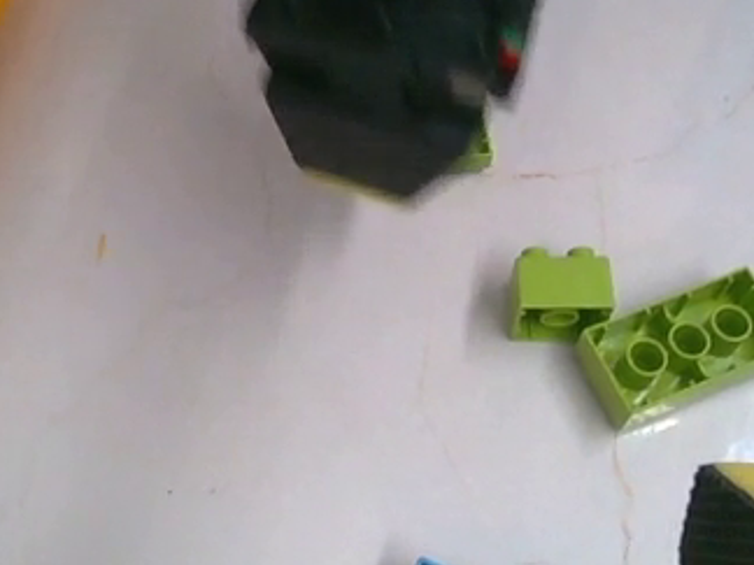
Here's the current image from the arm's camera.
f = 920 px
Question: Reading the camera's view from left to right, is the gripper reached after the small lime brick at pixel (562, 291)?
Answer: No

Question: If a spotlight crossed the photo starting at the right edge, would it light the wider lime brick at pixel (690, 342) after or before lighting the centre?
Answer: Before

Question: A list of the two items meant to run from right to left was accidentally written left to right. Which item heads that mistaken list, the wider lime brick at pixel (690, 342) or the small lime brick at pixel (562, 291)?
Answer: The small lime brick

